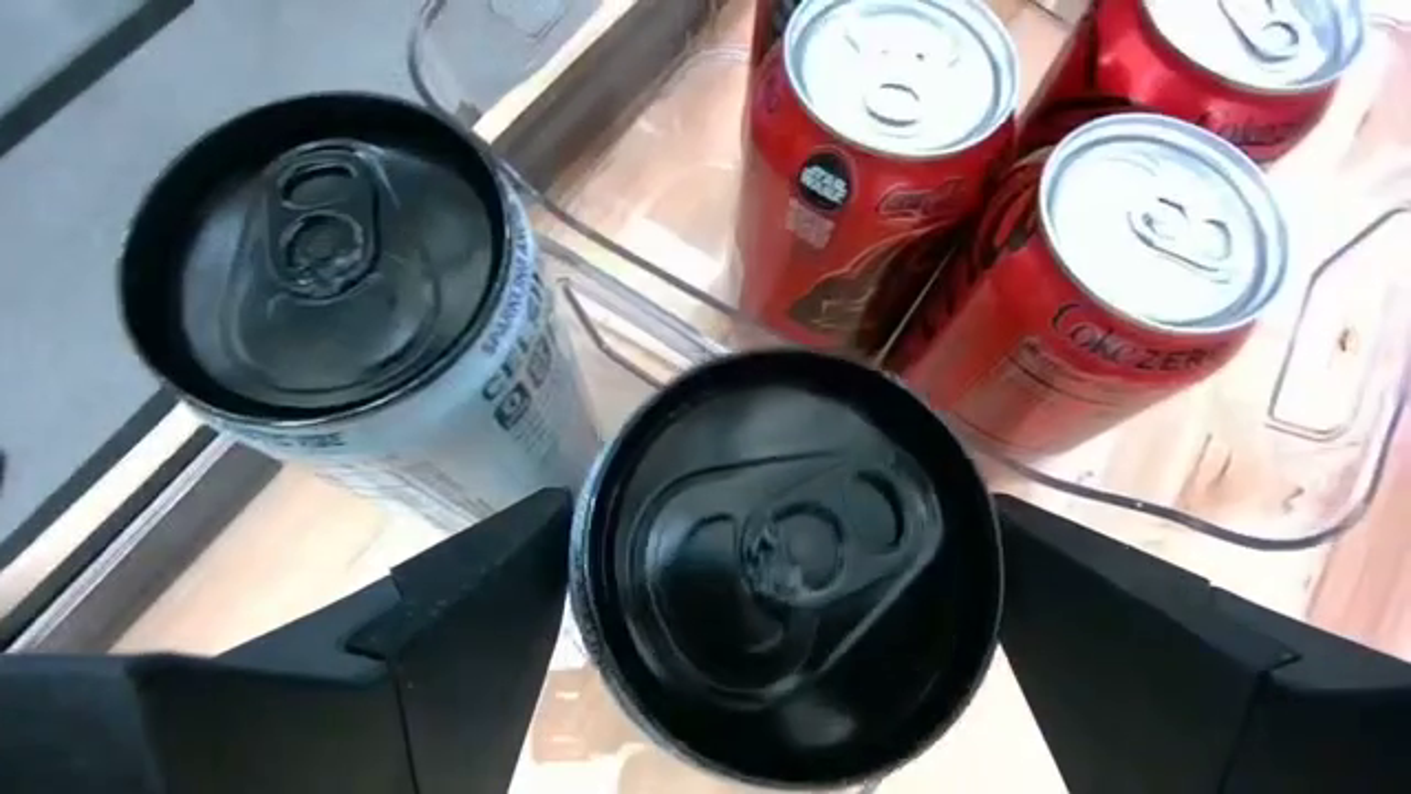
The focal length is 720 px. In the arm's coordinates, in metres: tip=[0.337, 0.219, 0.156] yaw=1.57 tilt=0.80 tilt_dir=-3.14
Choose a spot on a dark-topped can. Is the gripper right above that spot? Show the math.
Dark-topped can: at (785, 585)
Spot straight below the gripper: (778, 528)
Gap right in the picture ≈ 0.000 m
Gap up in the picture ≈ -0.011 m
Picture right, in the arm's axes = (cos(yaw), sin(yaw)) = (cos(1.57), sin(1.57)) = (0.001, 1.000)
Picture up, in the arm's axes = (-sin(yaw), cos(yaw)) = (-1.000, 0.001)
Move = gap right × picture right + gap up × picture up = 0.000 × (0.001, 1.000) + (-0.011) × (-1.000, 0.001) = (0.011, 0.000) m
Goal = tip + move = (0.337, 0.219) + (0.011, 0.000) = (0.348, 0.219) m
Distance to move = √(0.011² + 0.000²) = 0.011 m
Lined up (within 0.02 m)? 0.011 < 0.02, so yes
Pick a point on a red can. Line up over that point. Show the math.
Red can: at (1105, 290)
Spot straight below the gripper: (778, 528)
Gap right in the picture ≈ 0.071 m
Gap up in the picture ≈ 0.054 m
Picture right, in the arm's axes = (cos(yaw), sin(yaw)) = (cos(1.57), sin(1.57)) = (0.001, 1.000)
Picture up, in the arm's axes = (-sin(yaw), cos(yaw)) = (-1.000, 0.001)
Move = gap right × picture right + gap up × picture up = 0.071 × (0.001, 1.000) + 0.054 × (-1.000, 0.001) = (-0.054, 0.071) m
Goal = tip + move = (0.337, 0.219) + (-0.054, 0.071) = (0.283, 0.290) m
Distance to move = √((-0.054)² + 0.071²) = 0.089 m
Already lined up (within 0.02 m)? 0.089 ≥ 0.02, so no
